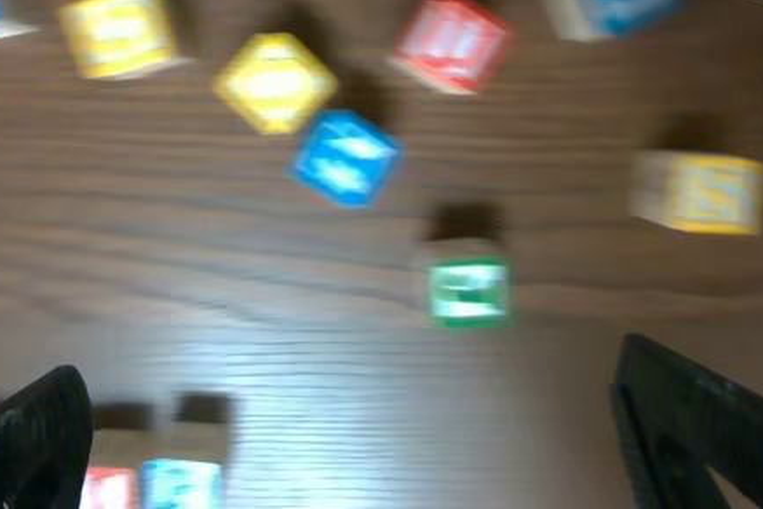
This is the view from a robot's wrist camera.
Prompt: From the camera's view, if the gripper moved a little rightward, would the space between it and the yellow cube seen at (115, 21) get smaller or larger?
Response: Larger.

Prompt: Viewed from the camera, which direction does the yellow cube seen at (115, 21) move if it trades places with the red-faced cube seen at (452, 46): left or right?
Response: Right.

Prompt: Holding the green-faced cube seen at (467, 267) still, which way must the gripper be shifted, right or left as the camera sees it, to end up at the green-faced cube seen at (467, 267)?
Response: Right.

